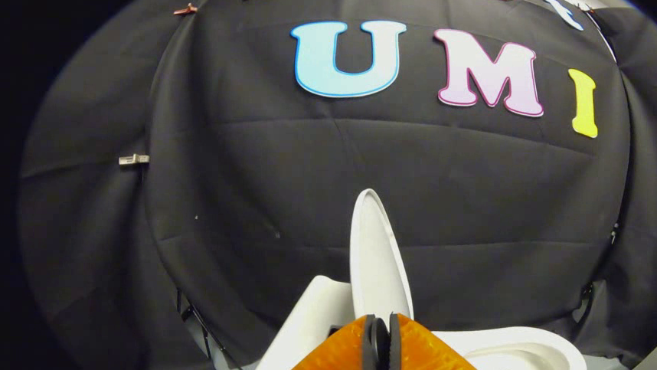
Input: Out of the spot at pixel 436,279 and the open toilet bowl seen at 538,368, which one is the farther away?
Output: the spot at pixel 436,279
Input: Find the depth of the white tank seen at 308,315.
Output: 0.361 m
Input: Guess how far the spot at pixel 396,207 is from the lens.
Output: 0.670 m
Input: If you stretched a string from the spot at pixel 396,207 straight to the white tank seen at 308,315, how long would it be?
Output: 0.420 m
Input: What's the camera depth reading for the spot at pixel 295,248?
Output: 0.726 m
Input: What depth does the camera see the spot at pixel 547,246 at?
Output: 0.601 m
